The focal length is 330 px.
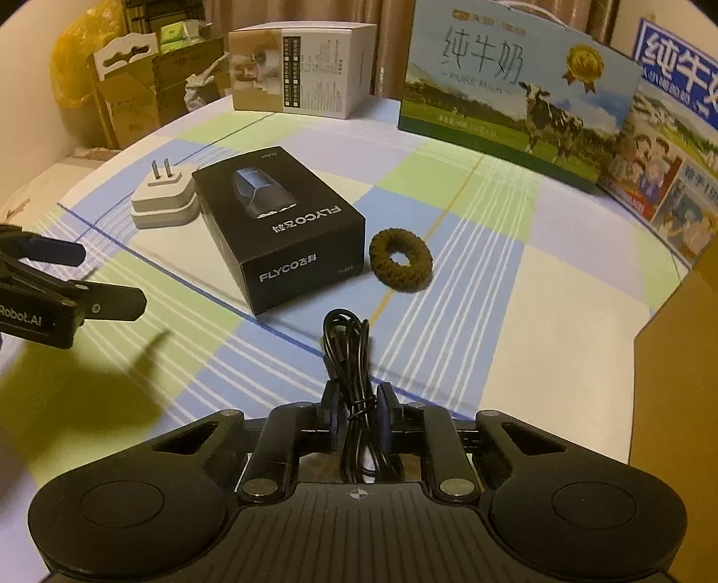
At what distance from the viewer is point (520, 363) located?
7.39 inches

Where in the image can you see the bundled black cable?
[348,345]

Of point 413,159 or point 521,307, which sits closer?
point 521,307

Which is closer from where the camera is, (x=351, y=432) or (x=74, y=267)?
(x=351, y=432)

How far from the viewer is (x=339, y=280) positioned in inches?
8.59

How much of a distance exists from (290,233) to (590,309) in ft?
0.749

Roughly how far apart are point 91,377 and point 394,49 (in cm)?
137.3

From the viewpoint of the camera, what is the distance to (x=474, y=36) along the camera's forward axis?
0.854 feet

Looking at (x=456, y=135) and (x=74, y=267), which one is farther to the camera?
(x=456, y=135)

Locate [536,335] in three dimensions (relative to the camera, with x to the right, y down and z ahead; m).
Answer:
(0.118, 0.016, 0.201)

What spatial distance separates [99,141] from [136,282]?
135.4 cm

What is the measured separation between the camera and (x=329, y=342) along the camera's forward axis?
0.535ft

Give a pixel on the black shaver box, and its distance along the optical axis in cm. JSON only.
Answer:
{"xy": [278, 228], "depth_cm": 18.0}

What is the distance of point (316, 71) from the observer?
349 mm

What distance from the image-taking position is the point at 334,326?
178 millimetres

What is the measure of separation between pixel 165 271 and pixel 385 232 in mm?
162

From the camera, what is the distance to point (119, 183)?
292mm

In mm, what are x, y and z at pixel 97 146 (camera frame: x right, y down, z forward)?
(-1106, -695, 968)

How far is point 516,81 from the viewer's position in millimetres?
284
